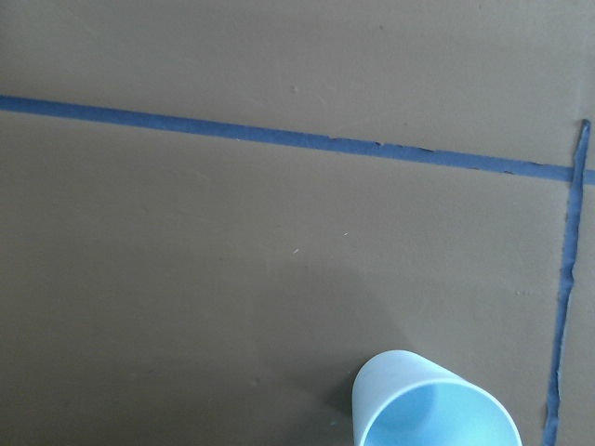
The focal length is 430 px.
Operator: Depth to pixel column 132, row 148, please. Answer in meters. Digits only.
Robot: 0.297
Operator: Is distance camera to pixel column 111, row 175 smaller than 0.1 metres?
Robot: No.
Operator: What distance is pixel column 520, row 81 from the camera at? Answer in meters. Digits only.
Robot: 0.303
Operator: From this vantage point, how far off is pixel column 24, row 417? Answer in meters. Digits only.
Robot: 0.293
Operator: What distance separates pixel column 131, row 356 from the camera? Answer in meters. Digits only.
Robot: 0.296
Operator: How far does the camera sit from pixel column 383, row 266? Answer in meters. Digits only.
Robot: 0.300
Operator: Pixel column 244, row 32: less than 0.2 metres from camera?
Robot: No.
